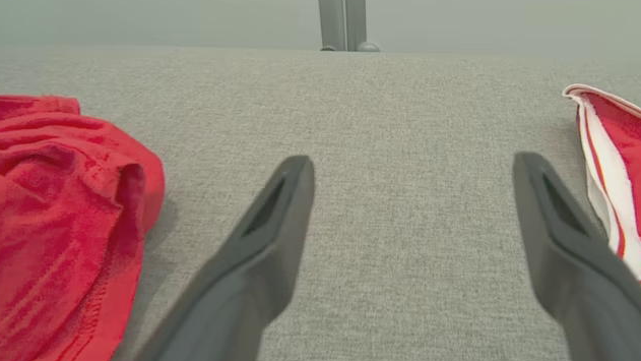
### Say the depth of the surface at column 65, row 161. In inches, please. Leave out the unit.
9.3

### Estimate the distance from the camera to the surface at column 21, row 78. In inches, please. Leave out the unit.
17.6

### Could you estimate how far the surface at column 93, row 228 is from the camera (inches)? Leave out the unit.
9.0

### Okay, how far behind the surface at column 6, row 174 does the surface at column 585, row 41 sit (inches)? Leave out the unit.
19.3

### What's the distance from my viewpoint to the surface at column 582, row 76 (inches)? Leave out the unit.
15.9

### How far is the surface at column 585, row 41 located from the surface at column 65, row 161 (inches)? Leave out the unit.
29.5

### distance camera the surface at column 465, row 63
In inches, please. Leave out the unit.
17.4

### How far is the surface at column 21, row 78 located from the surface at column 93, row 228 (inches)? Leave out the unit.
11.4

